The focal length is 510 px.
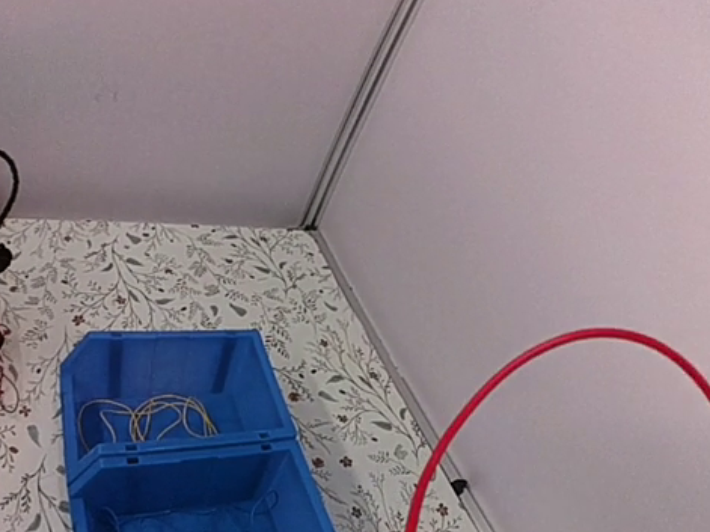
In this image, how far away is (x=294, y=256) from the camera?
0.950 meters

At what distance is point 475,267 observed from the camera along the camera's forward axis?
69.5 cm

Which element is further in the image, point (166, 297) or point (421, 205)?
point (421, 205)

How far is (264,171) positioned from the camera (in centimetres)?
97.0

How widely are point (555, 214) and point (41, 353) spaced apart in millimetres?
670

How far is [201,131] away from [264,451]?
59.2 cm

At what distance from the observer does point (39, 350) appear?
0.577 m

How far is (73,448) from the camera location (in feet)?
1.463

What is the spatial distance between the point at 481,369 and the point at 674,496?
0.313m

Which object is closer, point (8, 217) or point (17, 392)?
point (17, 392)

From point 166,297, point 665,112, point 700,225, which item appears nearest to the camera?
point 700,225

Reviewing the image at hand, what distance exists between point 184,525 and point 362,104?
75.5 cm

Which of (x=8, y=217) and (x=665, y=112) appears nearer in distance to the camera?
(x=665, y=112)

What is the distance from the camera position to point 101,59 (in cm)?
69.9

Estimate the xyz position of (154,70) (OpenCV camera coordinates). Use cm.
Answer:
(-32.6, -31.6, 74.9)

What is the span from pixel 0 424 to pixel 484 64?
2.576 feet

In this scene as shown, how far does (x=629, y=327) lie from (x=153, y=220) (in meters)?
0.827

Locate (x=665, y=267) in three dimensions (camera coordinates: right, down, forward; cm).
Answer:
(31.8, -0.1, 46.2)

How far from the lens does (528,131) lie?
623mm

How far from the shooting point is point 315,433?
65.7 centimetres

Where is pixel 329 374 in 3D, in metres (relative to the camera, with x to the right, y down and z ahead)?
(-0.039, 0.160, 0.750)

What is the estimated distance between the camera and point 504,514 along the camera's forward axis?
62.3 centimetres

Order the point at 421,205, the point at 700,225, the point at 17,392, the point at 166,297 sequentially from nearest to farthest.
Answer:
the point at 700,225
the point at 17,392
the point at 166,297
the point at 421,205
